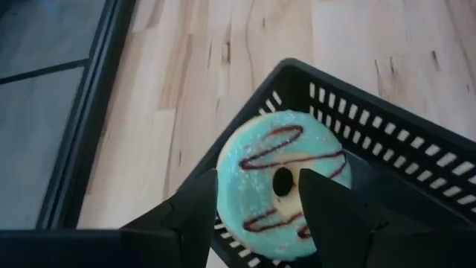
* **claw alignment to the black slotted basket @ 387,112:** Right: 6.3cm / up: 2.6cm
